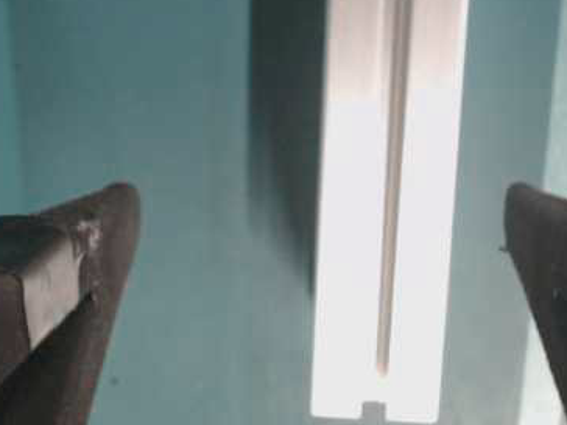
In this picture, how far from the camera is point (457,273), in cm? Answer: 27 cm.
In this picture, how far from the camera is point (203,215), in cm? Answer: 27 cm.
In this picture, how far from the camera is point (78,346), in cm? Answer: 14 cm.
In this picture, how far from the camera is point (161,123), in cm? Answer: 27 cm.
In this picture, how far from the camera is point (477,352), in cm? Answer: 28 cm.
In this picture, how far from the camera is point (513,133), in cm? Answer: 26 cm.
